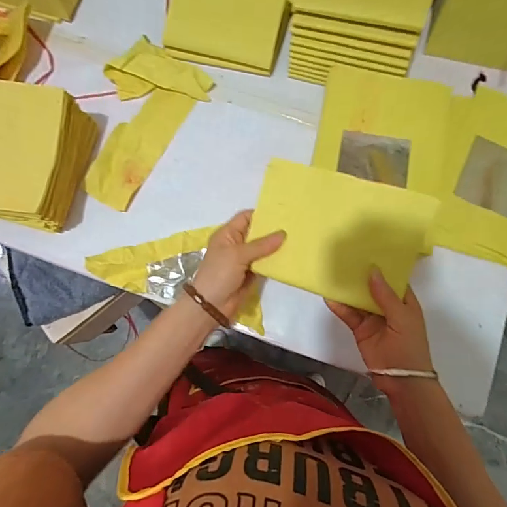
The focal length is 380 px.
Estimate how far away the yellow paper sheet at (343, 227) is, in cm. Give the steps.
Opposite edges: (256, 203), (427, 252)
Actual size ≈ 17.0 cm
Size in pixels = sqrt((427 - 256)^2 + (252 - 203)^2) = 178 px
Distance = focal length * actual size / size in pixels = 380 * 17.0 / 178 = 36.3 cm
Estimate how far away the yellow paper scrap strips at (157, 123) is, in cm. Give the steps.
Opposite edges: (189, 63), (89, 196)
Actual size ≈ 23.5 cm
Size in pixels = sqrt((189 - 89)^2 + (196 - 63)^2) = 166 px
Distance = focal length * actual size / size in pixels = 380 * 23.5 / 166 = 53.8 cm
